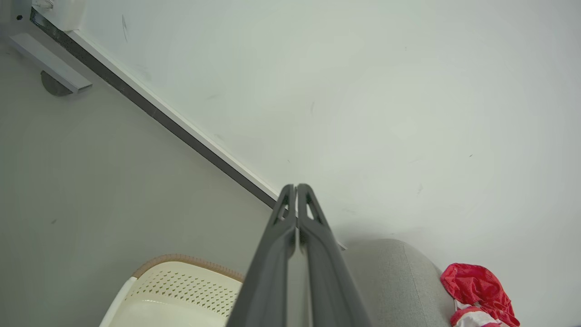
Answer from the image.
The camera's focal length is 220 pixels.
**Who's closer to the camera, pixel 228,159 or the basket at 181,291?**
basket at 181,291

**Quick one: depth of pixel 204,263? I need it in mm.**
381

**Say which is nearer to the lens: pixel 71,43 or pixel 494,199.**
pixel 71,43

**Let me know whether pixel 141,78 is farther from the camera than 1000 mm. Write 1 for yes and 0 for no.**
0

**what is distance of pixel 512,46 to the camera
I need it in mm.**
447

**Report the depth value at pixel 119,187. I need it in mm.**
497

**How far apart are pixel 119,187 and the basket at 181,291 in real space, point to point? I need it in mm.**
280

